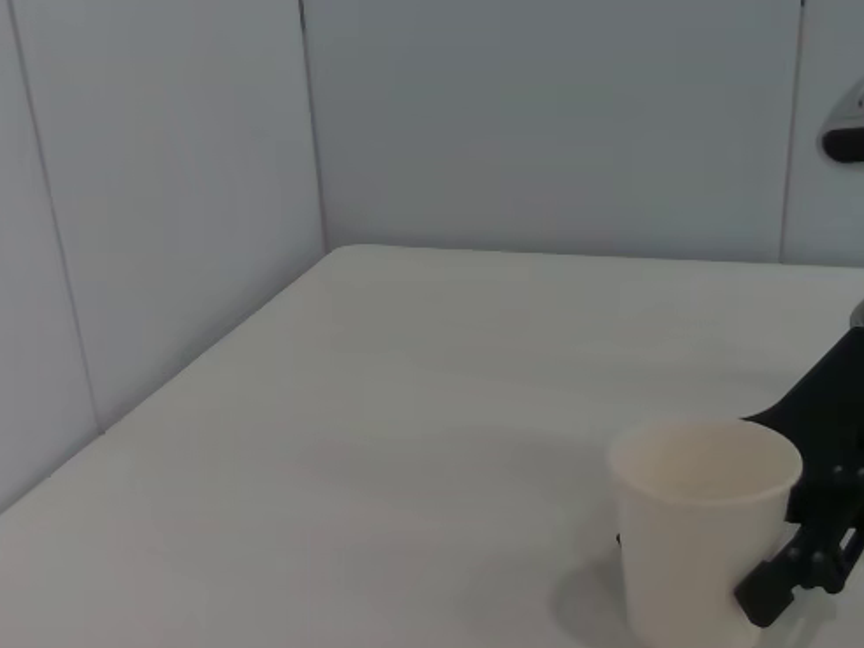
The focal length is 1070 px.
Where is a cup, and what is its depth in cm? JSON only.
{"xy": [678, 585], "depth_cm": 41.7}
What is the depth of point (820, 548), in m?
0.412
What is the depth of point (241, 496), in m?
0.582
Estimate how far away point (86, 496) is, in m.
0.589
